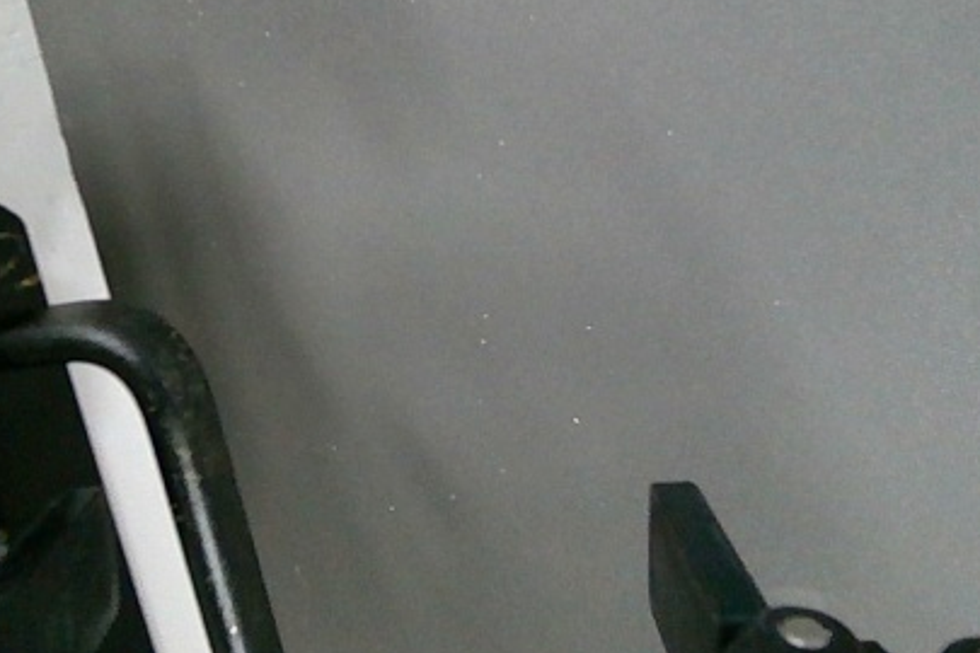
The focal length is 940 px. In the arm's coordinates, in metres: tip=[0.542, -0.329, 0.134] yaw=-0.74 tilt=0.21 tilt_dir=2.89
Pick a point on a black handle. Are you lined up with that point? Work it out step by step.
Black handle: at (189, 501)
Going straight down, the gripper lands at: (493, 303)
Gap right in the image ≈ -0.028 m
Gap up in the image ≈ 0.015 m (measured parallel to the ground, though from here the point appears below the landing spot)
Image right, in the arm's axes = (cos(yaw), sin(yaw)) = (cos(-0.74), sin(-0.74)) = (0.738, -0.674)
Image up, in the arm's axes = (-sin(yaw), cos(yaw)) = (0.674, 0.738)
Move = gap right · image right + gap up · image up = -0.028 · (0.738, -0.674) + 0.015 · (0.674, 0.738) = (-0.011, 0.030) m
Target = tip + move = (0.542, -0.329) + (-0.011, 0.030) = (0.531, -0.299) m
Length of the move = √((-0.011)² + 0.030²) = 0.032 m
Lined up (within 0.02 m)? 0.032 ≥ 0.02, so no
